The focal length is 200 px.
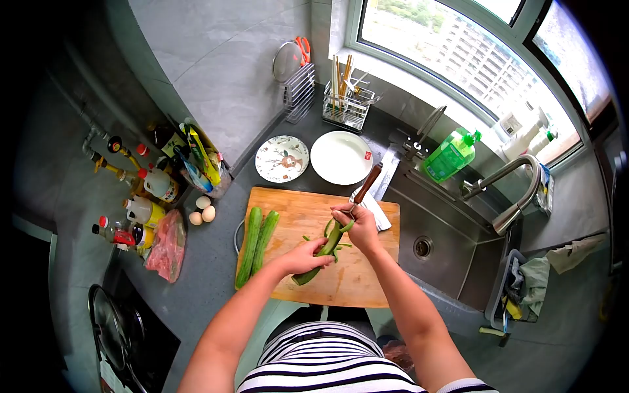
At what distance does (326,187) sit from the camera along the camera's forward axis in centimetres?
67.7

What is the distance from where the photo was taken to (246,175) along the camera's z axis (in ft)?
2.147

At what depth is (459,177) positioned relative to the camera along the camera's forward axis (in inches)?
27.18

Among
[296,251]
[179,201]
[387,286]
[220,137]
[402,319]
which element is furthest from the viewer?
[179,201]

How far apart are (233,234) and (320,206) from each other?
28.7 centimetres

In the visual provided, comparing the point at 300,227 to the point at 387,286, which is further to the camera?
the point at 300,227

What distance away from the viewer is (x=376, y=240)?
0.417 m

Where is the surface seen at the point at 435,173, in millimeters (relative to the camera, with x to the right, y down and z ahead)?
(415, -110, 644)

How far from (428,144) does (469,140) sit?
201mm

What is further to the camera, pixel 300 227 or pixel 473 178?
pixel 473 178

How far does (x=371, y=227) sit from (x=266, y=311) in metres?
1.131

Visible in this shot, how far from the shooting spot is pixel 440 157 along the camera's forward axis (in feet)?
1.906

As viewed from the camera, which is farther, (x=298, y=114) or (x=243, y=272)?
(x=298, y=114)

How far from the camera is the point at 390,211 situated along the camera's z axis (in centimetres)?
60.6

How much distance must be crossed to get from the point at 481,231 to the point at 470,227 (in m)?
0.084

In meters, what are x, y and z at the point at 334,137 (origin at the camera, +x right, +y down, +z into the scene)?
(0.043, -0.223, 0.652)

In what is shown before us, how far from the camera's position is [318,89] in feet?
2.392

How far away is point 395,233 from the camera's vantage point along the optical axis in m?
0.590

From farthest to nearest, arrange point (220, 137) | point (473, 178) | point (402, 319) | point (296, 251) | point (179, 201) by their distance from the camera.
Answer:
point (473, 178)
point (179, 201)
point (220, 137)
point (296, 251)
point (402, 319)

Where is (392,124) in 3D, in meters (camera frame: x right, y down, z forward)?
(0.287, -0.320, 0.737)

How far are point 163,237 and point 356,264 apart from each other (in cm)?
64.5

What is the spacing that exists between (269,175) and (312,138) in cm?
23.1

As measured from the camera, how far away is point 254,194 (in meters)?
0.613
